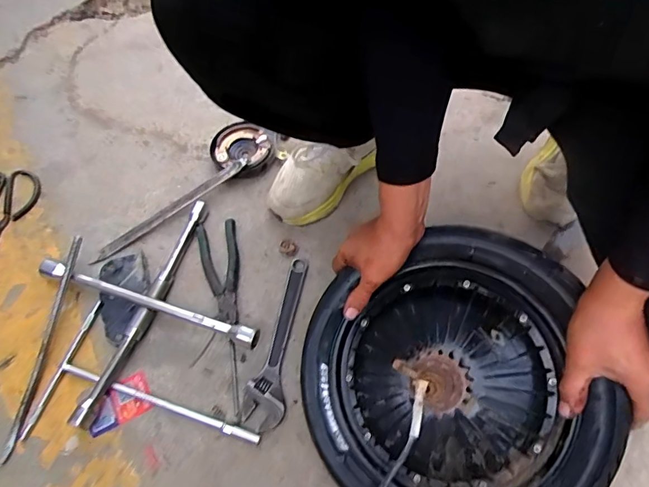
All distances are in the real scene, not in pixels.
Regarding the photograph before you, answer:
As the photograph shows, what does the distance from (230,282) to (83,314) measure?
0.213 metres

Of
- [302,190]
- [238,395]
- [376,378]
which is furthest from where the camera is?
[302,190]

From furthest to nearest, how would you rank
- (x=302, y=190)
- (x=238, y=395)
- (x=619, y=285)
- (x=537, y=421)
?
(x=302, y=190), (x=238, y=395), (x=537, y=421), (x=619, y=285)

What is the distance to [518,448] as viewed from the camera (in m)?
0.449

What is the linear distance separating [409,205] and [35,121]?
2.317ft

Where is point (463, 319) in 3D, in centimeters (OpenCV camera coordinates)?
(15.2, 8.3, 48.5)

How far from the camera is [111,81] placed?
859 millimetres

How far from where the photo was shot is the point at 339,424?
52.7 cm

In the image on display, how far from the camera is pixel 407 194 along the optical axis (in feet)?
1.527

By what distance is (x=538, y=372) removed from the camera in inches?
17.97

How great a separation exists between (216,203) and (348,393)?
372 mm

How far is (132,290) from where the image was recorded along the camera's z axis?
2.118 feet

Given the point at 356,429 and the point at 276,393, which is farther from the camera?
the point at 276,393

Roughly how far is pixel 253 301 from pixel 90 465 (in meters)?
0.287

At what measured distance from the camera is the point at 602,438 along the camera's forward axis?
422 millimetres

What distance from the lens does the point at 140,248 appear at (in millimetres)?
687

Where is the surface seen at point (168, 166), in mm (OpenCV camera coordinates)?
(-266, -132, 760)

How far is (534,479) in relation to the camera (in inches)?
17.42

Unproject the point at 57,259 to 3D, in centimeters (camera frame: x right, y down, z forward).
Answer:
(-39.4, 2.4, 65.8)

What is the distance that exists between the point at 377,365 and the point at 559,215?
1.307ft

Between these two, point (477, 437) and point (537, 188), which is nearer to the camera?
point (477, 437)

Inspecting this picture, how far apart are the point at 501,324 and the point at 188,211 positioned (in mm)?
488
